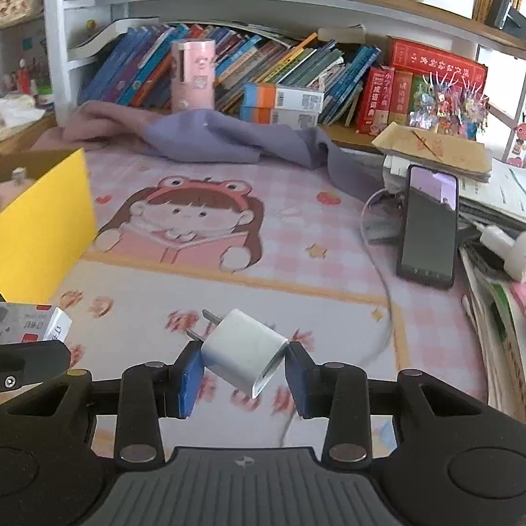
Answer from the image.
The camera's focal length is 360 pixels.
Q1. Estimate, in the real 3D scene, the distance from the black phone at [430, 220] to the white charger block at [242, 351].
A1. 14.3 in

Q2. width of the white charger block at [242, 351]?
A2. 1.1 in

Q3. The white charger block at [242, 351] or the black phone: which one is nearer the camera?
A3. the white charger block

